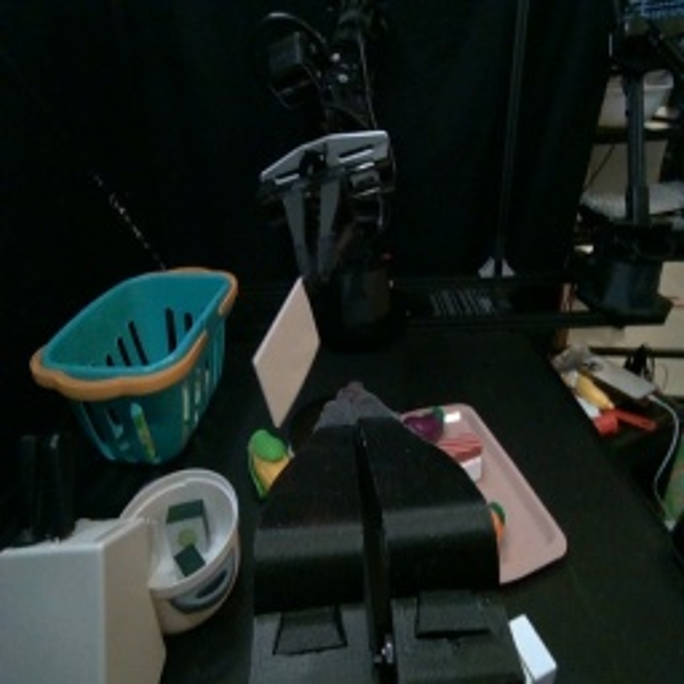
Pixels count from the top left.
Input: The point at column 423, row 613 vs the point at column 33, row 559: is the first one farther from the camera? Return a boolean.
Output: False
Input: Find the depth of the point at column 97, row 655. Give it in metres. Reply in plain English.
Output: 0.273 m or so.
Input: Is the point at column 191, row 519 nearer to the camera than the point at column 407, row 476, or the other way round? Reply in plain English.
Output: The point at column 407, row 476 is nearer.
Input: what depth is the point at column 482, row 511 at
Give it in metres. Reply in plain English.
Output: Around 0.074 m.
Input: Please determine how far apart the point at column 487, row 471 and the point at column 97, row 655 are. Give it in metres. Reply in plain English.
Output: It comes to 0.411 m.
